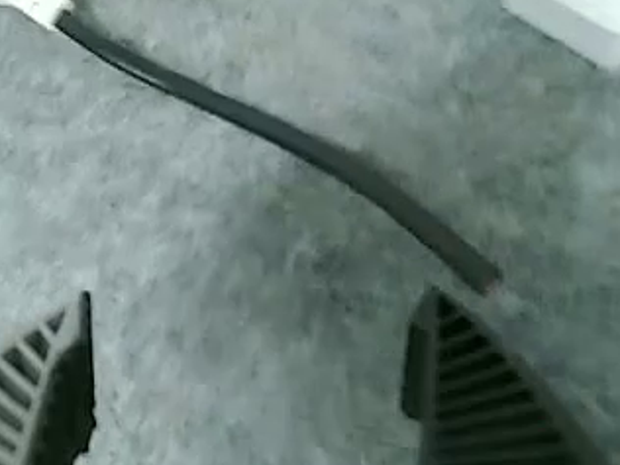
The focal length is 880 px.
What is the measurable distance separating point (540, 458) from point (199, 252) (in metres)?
0.097

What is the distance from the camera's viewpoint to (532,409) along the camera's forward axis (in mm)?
105

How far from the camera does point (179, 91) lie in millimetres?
184

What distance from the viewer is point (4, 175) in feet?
0.640

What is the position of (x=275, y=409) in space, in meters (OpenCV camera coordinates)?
(-0.007, 0.033, 0.170)

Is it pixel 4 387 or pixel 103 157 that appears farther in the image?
pixel 103 157

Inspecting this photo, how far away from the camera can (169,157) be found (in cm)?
18.6

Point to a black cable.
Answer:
(424,236)

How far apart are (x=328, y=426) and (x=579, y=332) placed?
4.7cm

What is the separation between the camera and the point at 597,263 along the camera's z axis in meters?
0.164

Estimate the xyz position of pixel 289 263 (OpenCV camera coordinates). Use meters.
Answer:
(-0.004, 0.006, 0.175)

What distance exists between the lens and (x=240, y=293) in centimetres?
17.6

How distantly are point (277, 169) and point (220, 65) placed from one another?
27 mm

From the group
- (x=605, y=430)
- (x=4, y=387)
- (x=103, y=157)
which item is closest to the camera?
(x=4, y=387)

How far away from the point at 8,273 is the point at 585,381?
0.383 feet

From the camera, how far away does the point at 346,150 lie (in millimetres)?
178

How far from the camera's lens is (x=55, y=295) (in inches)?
7.33

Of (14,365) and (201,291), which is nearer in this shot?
(14,365)
